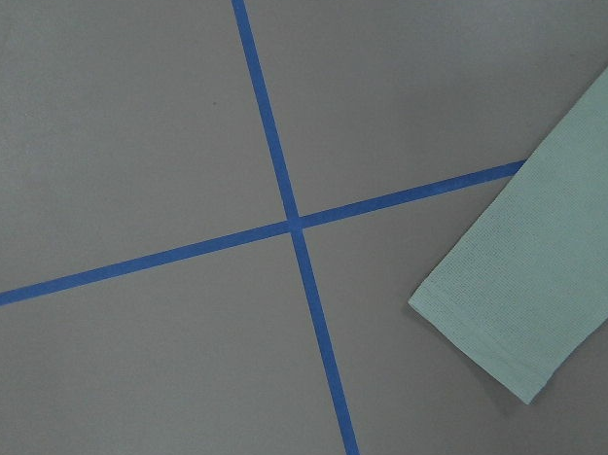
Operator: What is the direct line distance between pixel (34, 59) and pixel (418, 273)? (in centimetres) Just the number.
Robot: 36.0
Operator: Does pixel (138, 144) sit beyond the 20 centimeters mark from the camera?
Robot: yes
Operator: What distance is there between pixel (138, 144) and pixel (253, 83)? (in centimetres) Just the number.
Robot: 10.6
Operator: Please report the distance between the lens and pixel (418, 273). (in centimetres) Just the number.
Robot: 35.8
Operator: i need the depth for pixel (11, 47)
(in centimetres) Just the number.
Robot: 37.5
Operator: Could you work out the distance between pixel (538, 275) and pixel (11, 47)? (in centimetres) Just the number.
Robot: 46.8
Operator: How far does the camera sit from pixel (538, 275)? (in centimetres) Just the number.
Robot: 35.6
